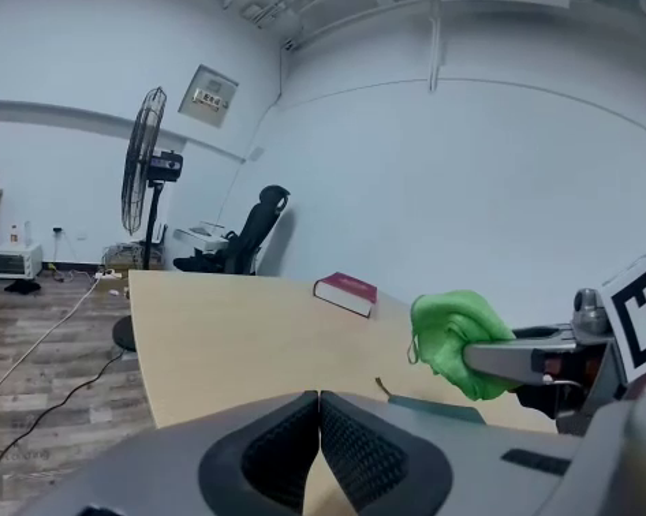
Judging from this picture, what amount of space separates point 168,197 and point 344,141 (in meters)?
1.709

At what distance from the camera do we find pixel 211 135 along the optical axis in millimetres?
1827

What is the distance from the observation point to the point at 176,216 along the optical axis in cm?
184.9

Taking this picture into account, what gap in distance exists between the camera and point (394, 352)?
0.382m

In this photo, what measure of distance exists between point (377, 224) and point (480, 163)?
0.635 metres

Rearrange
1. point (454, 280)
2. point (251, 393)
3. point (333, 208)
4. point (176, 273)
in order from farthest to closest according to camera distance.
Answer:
1. point (333, 208)
2. point (454, 280)
3. point (176, 273)
4. point (251, 393)

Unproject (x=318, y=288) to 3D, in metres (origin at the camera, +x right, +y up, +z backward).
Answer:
(-0.011, -0.086, -0.577)

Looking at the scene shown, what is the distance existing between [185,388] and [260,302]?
0.892ft

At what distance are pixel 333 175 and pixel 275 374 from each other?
1.427 metres

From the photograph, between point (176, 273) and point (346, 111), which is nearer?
point (176, 273)

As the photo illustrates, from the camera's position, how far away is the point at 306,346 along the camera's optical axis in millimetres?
314

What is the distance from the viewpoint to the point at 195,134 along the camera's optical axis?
5.664ft

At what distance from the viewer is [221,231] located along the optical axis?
214.2cm

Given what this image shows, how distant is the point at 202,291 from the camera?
0.377 metres

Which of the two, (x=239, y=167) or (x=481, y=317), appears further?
(x=239, y=167)

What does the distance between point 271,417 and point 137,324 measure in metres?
0.267

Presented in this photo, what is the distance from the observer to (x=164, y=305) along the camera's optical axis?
27.8 centimetres

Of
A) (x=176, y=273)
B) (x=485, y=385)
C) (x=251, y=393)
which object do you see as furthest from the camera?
(x=176, y=273)

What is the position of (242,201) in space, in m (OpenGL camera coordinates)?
(-0.842, 0.614, -2.102)

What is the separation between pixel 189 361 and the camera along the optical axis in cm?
19.2

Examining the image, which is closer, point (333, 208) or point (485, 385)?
point (485, 385)

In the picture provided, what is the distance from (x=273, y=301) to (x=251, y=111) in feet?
7.817

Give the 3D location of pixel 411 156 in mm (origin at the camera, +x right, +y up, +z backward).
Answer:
(502, 592, -1105)
